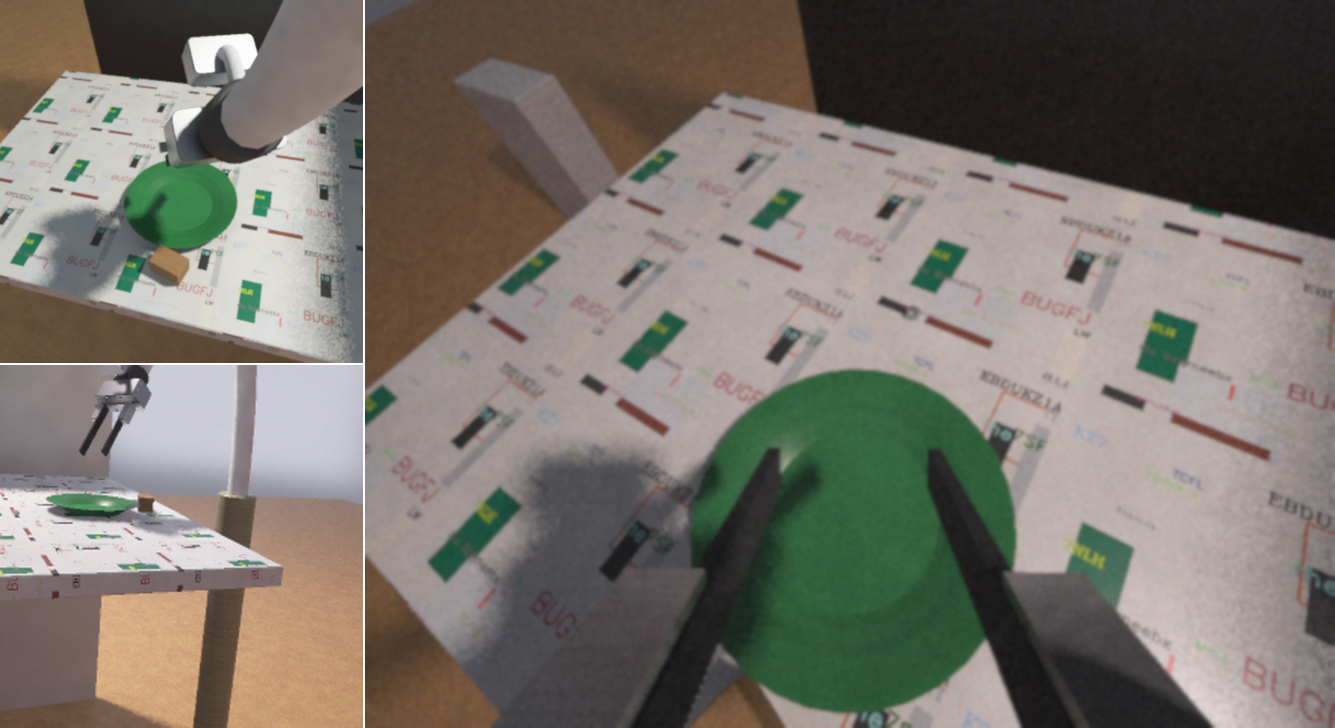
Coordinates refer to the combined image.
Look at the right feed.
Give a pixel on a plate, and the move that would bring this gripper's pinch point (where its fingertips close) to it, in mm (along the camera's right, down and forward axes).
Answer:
(854, 541), offset (1, 61, 83)

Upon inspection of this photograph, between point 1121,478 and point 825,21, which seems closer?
point 1121,478

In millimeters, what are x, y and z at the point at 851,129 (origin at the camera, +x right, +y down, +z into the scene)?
(1, -239, 444)

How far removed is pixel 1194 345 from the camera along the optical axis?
0.280 metres

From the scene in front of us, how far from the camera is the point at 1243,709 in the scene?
0.190m

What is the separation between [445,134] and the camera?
198.3 centimetres

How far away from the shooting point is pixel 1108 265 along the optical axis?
0.320m

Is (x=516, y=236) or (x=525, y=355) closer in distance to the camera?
(x=525, y=355)

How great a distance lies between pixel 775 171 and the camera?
16.63 inches

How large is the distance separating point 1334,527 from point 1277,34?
40.6cm

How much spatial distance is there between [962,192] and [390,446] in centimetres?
47.8

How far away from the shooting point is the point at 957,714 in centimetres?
20.0

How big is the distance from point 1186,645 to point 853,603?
0.517 ft

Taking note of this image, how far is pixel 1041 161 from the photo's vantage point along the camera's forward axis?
21.95 inches

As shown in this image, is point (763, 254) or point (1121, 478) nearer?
point (1121, 478)

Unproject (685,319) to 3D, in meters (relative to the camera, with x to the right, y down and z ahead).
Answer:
(-0.128, -0.035, 0.339)

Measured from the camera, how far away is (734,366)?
1.023ft

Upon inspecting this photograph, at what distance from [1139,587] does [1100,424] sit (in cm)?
8.6
